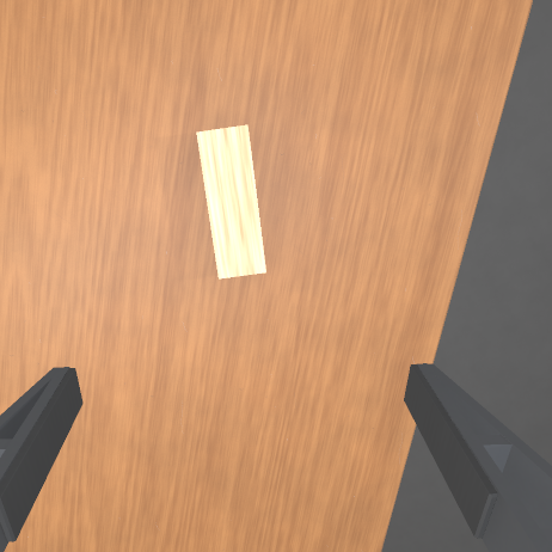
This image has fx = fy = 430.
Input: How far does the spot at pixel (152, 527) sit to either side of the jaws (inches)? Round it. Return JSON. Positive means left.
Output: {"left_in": 3}
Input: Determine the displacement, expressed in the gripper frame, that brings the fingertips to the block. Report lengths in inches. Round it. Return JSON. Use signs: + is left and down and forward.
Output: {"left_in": 0, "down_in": 0, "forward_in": 8}
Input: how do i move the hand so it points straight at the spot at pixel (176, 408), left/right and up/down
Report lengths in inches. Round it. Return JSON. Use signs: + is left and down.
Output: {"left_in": 2, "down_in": 7}
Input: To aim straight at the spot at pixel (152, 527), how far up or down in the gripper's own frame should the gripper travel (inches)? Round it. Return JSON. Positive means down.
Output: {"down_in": 11}
